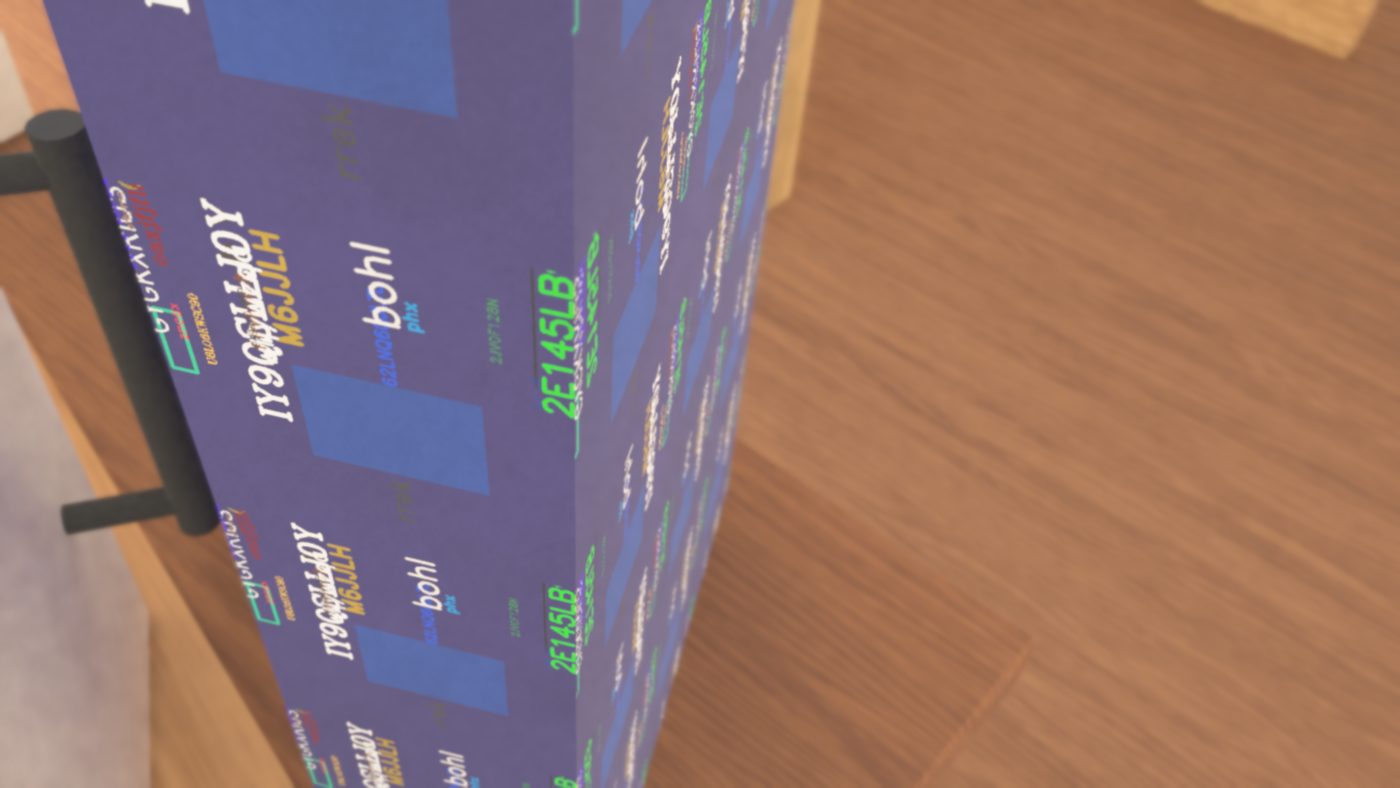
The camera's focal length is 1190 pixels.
Between the spot at 582,20 and the spot at 1047,328, which is at greater depth? Answer: the spot at 1047,328
Now determine: the spot at 1146,343 or the spot at 510,95, which is farther from the camera? Answer: the spot at 1146,343
Depth of the spot at 1309,257 from the viewer? Answer: 1.96 metres
I want to know how far the spot at 1399,84 is from the camera. Answer: 2.39 metres
